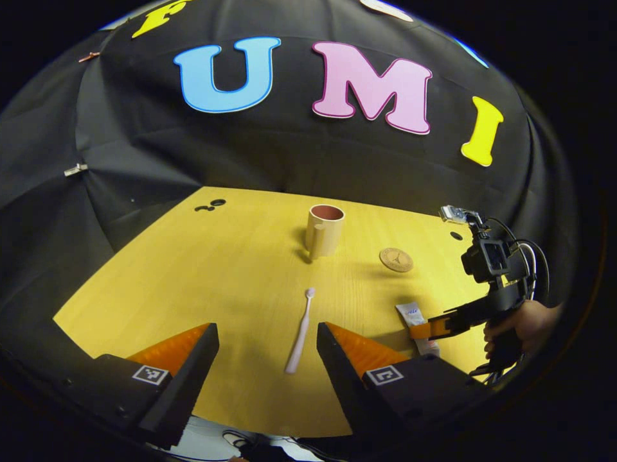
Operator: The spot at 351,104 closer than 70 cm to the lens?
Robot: yes
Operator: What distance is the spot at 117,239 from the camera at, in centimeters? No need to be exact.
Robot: About 53 cm.
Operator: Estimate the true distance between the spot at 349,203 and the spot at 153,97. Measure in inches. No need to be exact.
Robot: It's about 32 in.
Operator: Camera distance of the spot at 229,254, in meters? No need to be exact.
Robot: Depth: 0.43 m.
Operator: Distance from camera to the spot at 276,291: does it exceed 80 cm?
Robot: no
